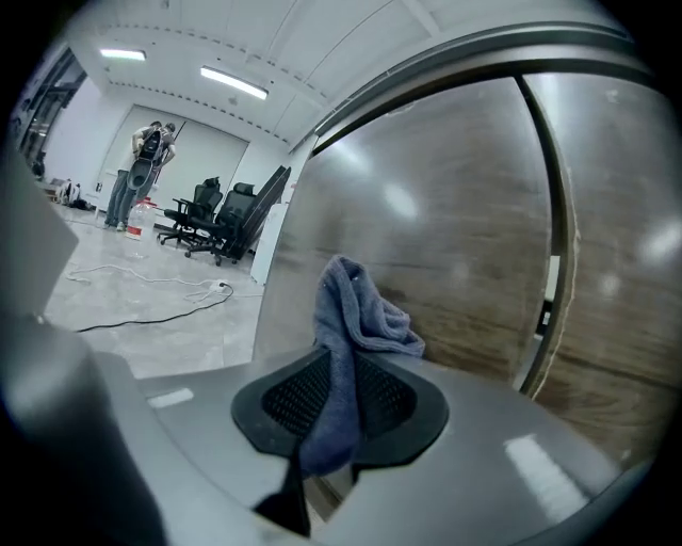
I'd like the distance from the camera to the spot at pixel <482, 226>. In centimetres, please. Tell me briefly.
Its depth is about 6.7 centimeters.
I'd like the distance from the camera to the spot at pixel <449, 368>. In centimetres, please. Tell me briefly.
Its depth is about 6.6 centimeters.
I'd like the distance from the camera to the spot at pixel <431, 337>. In centimetres, please. Tell me briefly.
Its depth is about 7.7 centimeters.
I'd like the distance from the camera to the spot at pixel <277, 372>. In centimetres, please. Tell me briefly.
Its depth is about 6.5 centimeters.
I'd like the distance from the camera to the spot at pixel <280, 312>. In centimetres, please. Tell me briefly.
Its depth is about 22.9 centimeters.
I'd like the distance from the camera to the spot at pixel <432, 299>. In centimetres, please. Tell me briefly.
Its depth is about 8.1 centimeters.
Give me the range from the camera to the spot at pixel <327, 352>. In centimetres, please. Tell me briefly.
9.3 centimeters, roughly.
